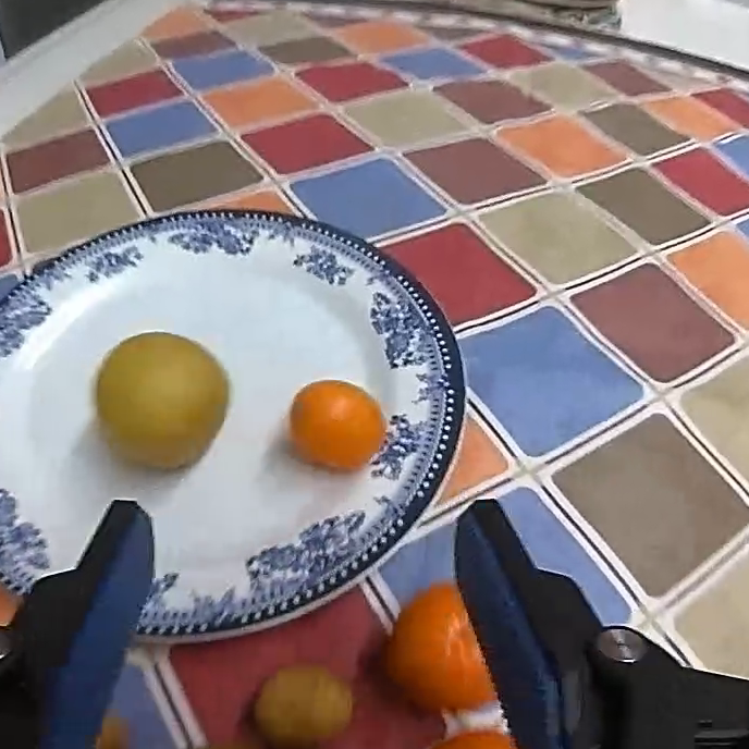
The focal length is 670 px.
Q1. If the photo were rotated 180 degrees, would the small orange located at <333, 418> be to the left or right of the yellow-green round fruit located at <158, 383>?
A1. left

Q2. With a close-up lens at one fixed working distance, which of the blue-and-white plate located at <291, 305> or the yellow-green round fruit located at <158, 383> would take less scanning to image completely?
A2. the yellow-green round fruit

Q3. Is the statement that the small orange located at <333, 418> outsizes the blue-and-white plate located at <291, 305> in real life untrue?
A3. yes

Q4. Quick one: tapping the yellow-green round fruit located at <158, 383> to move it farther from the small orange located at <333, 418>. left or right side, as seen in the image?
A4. right

